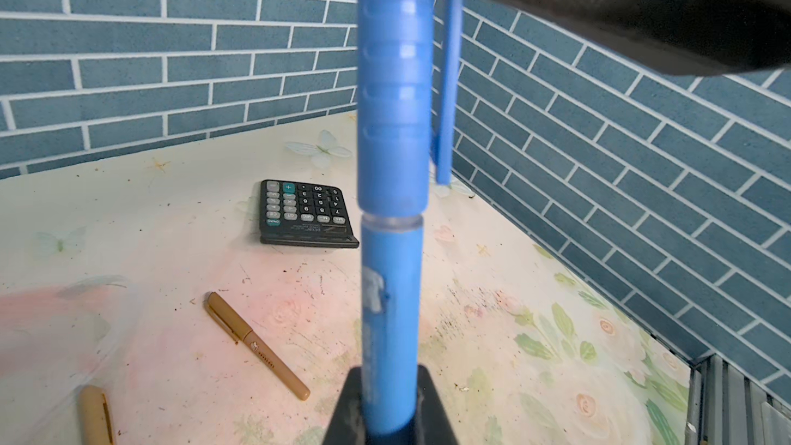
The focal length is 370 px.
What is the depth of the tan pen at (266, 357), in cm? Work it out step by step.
True size: about 13.8 cm
Endpoints: (206, 297), (307, 398)
Size in pixels = sqrt((307 - 206)^2 + (398 - 297)^2) = 143 px
Depth = focal length * true size / size in pixels = 370 * 13.8 / 143 = 35.7 cm
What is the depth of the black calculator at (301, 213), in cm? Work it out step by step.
True size: about 11.6 cm
Endpoints: (261, 211), (349, 216)
Size in pixels = sqrt((349 - 261)^2 + (216 - 211)^2) = 88 px
Depth = focal length * true size / size in pixels = 370 * 11.6 / 88 = 48.8 cm
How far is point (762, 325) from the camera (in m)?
0.533
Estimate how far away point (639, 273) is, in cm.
62.4
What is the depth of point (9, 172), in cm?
41.8
